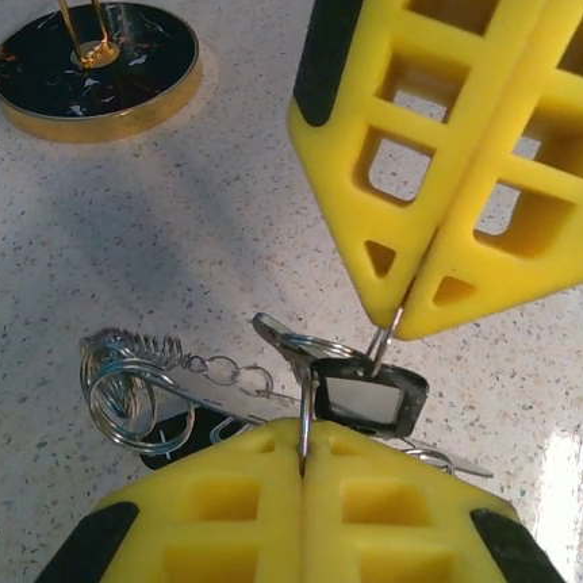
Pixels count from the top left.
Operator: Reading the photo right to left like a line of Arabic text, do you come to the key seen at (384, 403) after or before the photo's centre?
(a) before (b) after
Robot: a
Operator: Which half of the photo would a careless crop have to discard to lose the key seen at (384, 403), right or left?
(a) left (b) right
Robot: b
